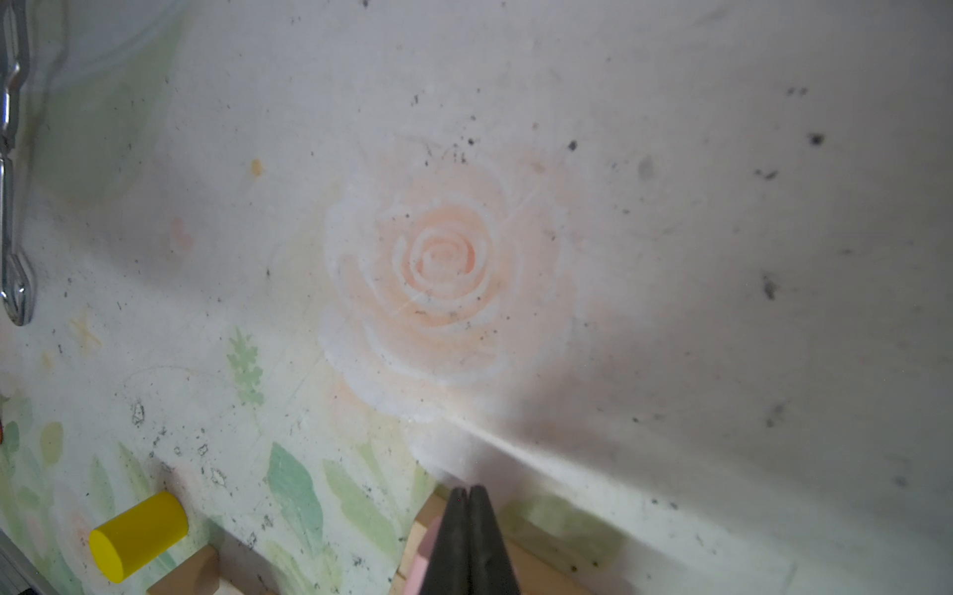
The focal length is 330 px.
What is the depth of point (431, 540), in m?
0.103
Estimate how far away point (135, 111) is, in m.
0.153
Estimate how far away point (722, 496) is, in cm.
9.2
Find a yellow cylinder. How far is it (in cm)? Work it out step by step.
Location: (127, 542)
Endpoints: (123, 512), (154, 558)
Apparent span = sqrt((154 - 123)^2 + (558 - 512)^2) = 55 px
True span: about 2.9 cm
Depth = focal length * true span / apparent span = 330 * 2.9 / 55 = 17.4 cm
